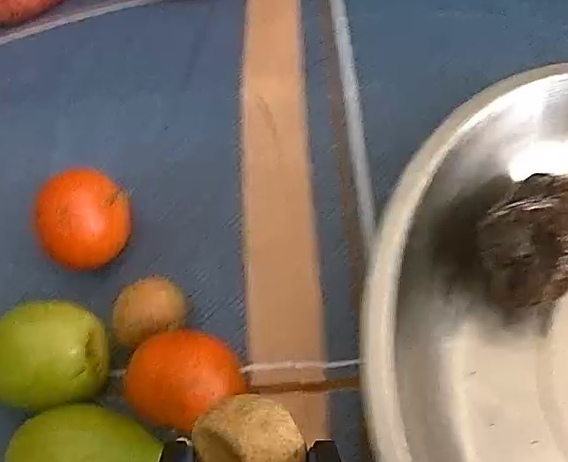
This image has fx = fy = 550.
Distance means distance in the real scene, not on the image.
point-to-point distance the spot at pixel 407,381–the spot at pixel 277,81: 14.4 cm.
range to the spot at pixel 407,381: 14.5 cm.
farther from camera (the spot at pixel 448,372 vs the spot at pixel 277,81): The spot at pixel 277,81.
